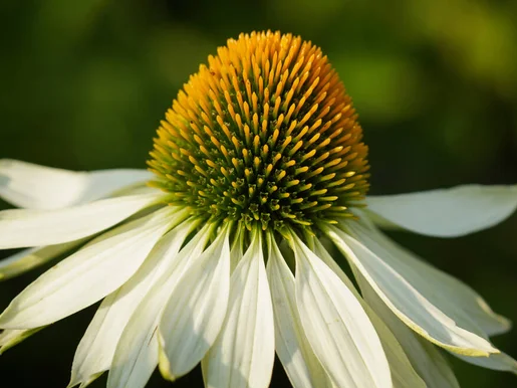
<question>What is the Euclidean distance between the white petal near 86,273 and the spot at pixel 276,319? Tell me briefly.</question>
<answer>Roughly 3.0cm in a straight line.</answer>
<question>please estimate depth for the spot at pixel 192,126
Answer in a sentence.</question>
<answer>Its depth is about 17.1cm.</answer>
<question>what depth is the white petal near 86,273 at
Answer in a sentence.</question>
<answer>It's 15.7cm away.</answer>
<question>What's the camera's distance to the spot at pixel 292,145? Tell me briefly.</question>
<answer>Roughly 17.1cm from the viewpoint.</answer>
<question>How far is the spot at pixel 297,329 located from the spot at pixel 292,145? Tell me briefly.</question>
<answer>Close to 3.4cm.</answer>
